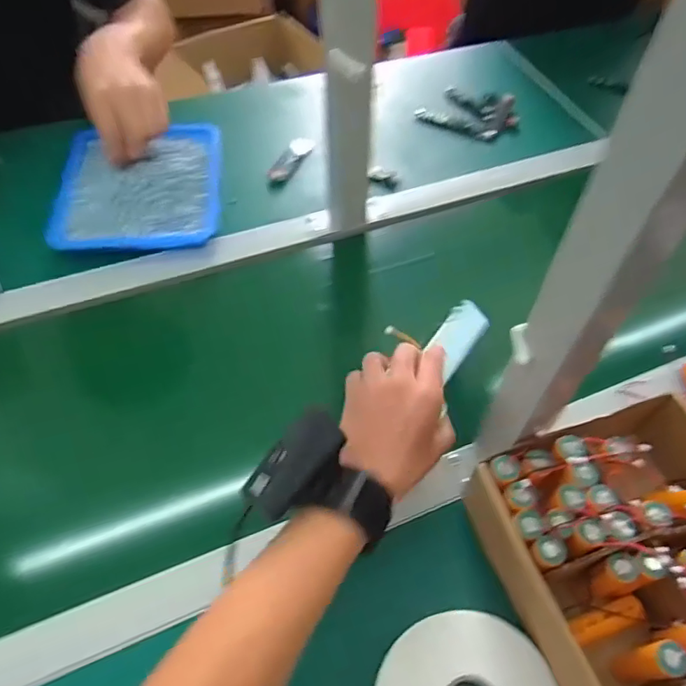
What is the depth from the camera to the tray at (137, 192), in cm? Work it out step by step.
Edge pixels: (54, 200), (221, 200)
True size across the view: about 19.7 cm
Size in pixels = 221 - 54 = 167 px
Focal length: about 520 px
Distance = focal length * true size / size in pixels = 520 * 19.7 / 167 = 61.3 cm
